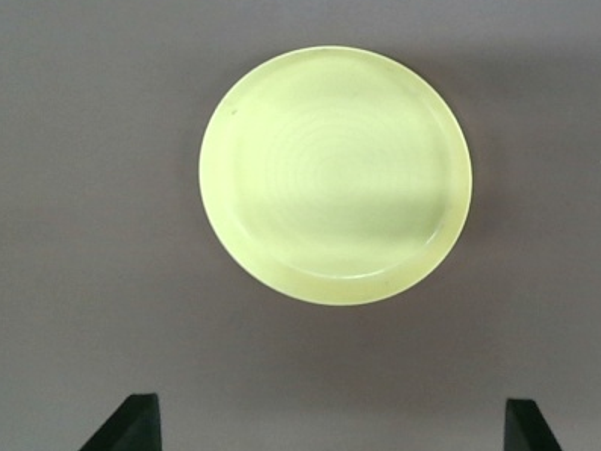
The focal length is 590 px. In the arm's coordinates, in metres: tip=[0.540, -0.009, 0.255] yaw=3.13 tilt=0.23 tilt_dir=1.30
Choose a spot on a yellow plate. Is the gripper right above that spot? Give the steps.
Yellow plate: pixel (336, 156)
Going straight down, the gripper lands at: (378, 163)
Error right in the image ~ -0.028 m
Error up in the image ~ 0.005 m
Image right, in the arm's axes = (cos(yaw), sin(yaw)) = (cos(3.13), sin(3.13)) = (-1.000, 0.012)
Image up, in the arm's axes = (-sin(yaw), cos(yaw)) = (-0.012, -1.000)
Move = error right * image right + error up * image up = -0.028 * (-1.000, 0.012) + 0.005 * (-0.012, -1.000) = (0.028, -0.005) m
Goal = tip + move = (0.540, -0.009) + (0.028, -0.005) = (0.568, -0.014) m
Length of the move = sqrt(0.028**2 + (-0.005)**2) = 0.028 m
Lined up (within 0.02 m)? 0.028 >= 0.02, so no
